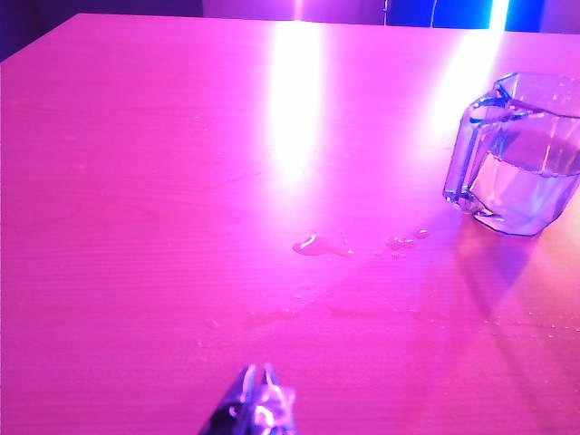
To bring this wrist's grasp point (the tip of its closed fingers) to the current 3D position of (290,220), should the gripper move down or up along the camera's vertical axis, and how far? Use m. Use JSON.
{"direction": "up", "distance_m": 0.036}

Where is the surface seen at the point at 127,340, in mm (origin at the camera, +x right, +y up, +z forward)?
(-95, -68, 231)

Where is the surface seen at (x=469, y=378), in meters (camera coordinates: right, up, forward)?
(0.093, -0.086, 0.223)

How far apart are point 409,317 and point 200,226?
16.2 centimetres

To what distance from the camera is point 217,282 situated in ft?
0.876

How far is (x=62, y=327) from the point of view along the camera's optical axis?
0.236 metres

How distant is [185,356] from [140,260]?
0.279 feet

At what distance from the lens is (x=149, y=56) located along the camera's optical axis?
60.1 centimetres

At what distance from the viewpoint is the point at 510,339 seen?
0.799 feet

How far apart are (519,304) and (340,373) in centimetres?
13.0

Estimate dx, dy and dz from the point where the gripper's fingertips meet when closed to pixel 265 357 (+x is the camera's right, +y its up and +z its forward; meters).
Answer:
(-0.009, -0.038, 0.132)

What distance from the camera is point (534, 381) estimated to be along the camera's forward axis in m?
0.223

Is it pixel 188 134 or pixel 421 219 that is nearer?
pixel 421 219

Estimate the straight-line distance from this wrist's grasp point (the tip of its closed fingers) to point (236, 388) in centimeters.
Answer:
13.0

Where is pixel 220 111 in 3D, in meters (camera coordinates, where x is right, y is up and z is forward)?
(-0.088, 0.123, 0.469)

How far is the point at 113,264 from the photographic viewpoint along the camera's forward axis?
10.88 inches

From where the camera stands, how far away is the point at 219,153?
0.395 meters

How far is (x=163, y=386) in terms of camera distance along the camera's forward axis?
0.694ft

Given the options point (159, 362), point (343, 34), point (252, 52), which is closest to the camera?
point (159, 362)

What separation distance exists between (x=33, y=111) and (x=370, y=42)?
20.68 inches

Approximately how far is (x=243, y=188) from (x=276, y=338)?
0.153 m

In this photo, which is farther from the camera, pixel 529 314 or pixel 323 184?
pixel 323 184

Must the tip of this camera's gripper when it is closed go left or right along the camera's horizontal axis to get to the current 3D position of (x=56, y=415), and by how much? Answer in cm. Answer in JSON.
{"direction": "left", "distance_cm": 10.6}

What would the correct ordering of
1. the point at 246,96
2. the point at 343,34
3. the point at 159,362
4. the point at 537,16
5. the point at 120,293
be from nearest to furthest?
the point at 159,362 < the point at 120,293 < the point at 246,96 < the point at 343,34 < the point at 537,16

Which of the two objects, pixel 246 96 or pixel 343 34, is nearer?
pixel 246 96

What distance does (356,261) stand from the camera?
0.288 meters

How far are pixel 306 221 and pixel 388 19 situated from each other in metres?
1.283
